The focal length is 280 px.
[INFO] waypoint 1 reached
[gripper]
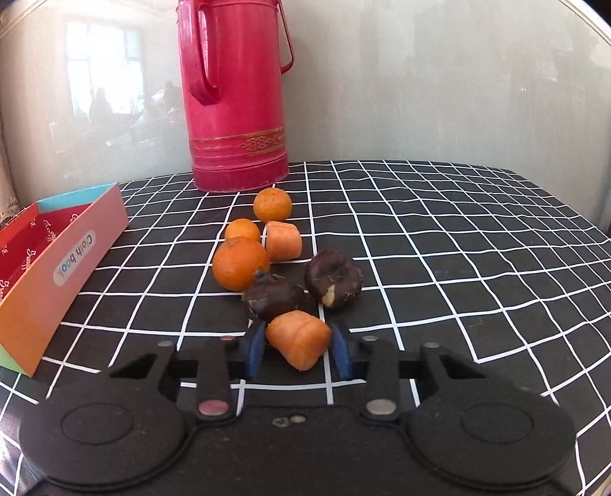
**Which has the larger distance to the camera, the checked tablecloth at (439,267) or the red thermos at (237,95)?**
the red thermos

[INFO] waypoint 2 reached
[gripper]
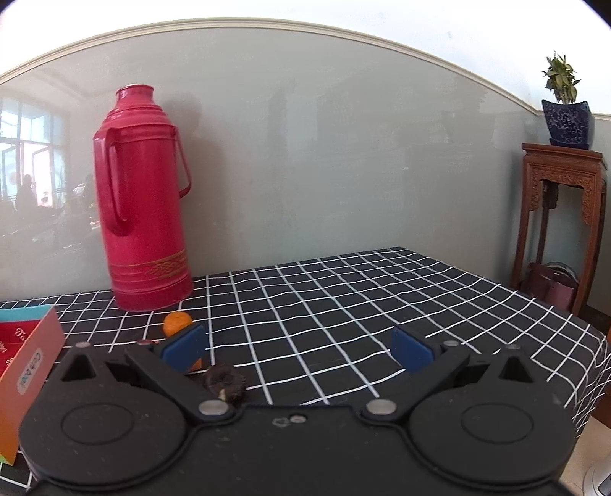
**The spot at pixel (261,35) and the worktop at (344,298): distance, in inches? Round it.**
22 inches

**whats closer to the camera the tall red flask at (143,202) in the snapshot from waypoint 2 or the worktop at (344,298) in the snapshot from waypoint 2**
the tall red flask

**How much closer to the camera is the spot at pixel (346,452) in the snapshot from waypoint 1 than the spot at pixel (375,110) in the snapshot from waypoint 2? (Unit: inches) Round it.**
22 inches

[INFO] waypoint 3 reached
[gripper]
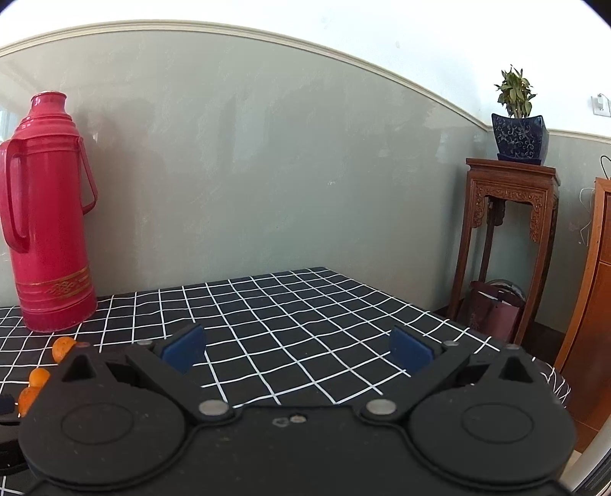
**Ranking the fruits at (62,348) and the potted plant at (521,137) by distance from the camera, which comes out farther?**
the potted plant

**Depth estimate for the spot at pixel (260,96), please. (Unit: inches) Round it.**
21 inches

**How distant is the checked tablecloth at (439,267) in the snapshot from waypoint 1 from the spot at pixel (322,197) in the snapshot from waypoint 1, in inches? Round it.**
7 inches

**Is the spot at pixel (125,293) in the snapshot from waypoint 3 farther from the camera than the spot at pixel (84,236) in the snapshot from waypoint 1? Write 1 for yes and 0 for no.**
1

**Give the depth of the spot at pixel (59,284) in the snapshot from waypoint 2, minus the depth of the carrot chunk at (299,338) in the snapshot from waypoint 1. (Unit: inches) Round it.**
12 inches

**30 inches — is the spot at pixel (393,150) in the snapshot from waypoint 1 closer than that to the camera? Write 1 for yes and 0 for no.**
1

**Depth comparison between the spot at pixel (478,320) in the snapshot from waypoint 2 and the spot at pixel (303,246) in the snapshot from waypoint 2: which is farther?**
the spot at pixel (303,246) in the snapshot from waypoint 2

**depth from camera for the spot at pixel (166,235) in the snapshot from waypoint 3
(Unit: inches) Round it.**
20 inches

